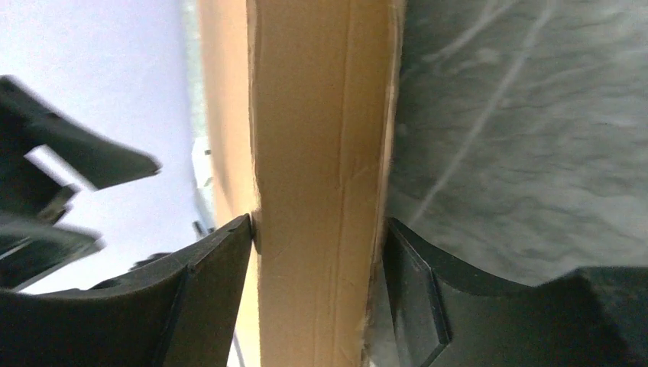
Point (351, 37) appears at a camera distance of 0.102 metres.
In the real scene, point (102, 170) and point (477, 112) are separated by 0.274 metres, point to point.
Looking through the camera, point (608, 61) is about 0.093 metres away.
By my estimate, point (166, 125) is 0.742 metres from the camera.
Subtracting the depth of point (76, 309) from that of point (102, 170) gives 0.215 metres.
From the lens, point (453, 286) is about 0.068 metres away.
